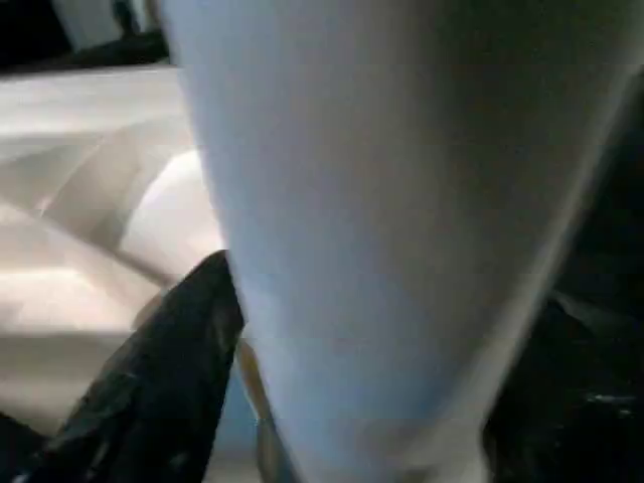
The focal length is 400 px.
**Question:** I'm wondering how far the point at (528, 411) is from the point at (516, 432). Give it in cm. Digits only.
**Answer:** 0.4

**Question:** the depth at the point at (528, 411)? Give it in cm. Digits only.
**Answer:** 5.9

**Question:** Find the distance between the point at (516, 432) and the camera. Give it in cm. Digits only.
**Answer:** 6.0

